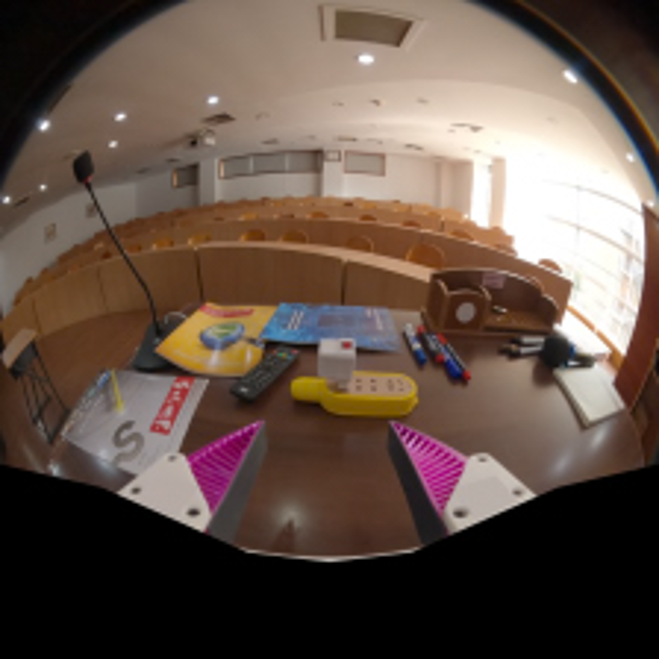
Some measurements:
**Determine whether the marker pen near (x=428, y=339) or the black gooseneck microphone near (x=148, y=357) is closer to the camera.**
black gooseneck microphone

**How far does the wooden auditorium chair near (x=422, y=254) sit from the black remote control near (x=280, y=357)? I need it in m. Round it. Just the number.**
2.34

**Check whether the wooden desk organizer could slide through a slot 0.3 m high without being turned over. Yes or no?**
Yes

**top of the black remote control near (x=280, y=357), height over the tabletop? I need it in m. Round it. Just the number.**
0.02

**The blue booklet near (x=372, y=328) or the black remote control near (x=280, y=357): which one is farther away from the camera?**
blue booklet

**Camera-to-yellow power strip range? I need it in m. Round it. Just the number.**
0.34

